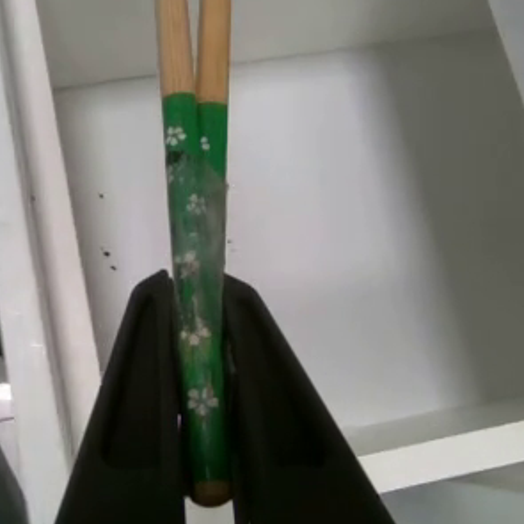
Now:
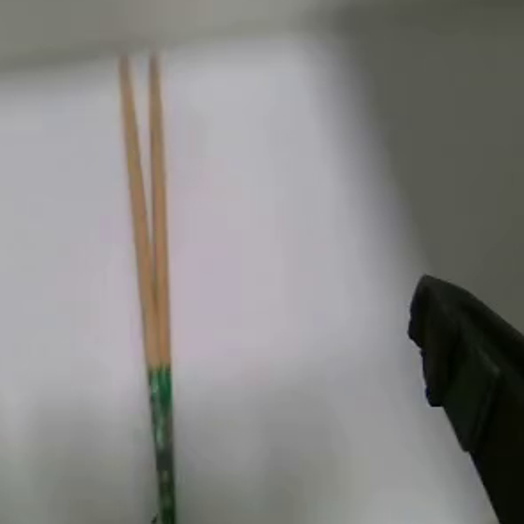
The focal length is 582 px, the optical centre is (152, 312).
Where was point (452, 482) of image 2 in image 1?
[458, 367]
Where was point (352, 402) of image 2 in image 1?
[387, 308]
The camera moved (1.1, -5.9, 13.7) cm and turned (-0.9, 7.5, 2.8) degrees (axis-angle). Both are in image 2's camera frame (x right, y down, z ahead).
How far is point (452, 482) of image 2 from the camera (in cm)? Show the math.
Same point in image 1: (458, 367)
Lens distortion: small
Without the rotation = (458, 367) rotated by (0.9, -7.5, -2.8) degrees = (368, 343)
Disparity in y = 343 - 482 = -139 px
Pixels from centre = 343 - 312 = 31 px
Depth = (focal length * move down - pixels from centre * move ahead) / disparity = (582 * (-5.9) - 31 * 13.7) / (-139) = (-3433.8 - 424.7) / (-139) = -3858.5 / (-139) = 27.8 cm
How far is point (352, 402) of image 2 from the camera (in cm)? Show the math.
Same point in image 1: (387, 308)
Lens distortion: small
Without the rotation = (387, 308) rotated by (0.9, -7.5, -2.8) degrees = (302, 290)
Disparity in y = 290 - 402 = -112 px
Pixels from centre = 290 - 312 = -22 px
Depth = (focal length * move down - pixels from centre * move ahead) / disparity = (582 * (-5.9) - (-22) * 13.7) / (-112) = (-3433.8 - (-301.4)) / (-112) = -3132.4 / (-112) = 28.0 cm
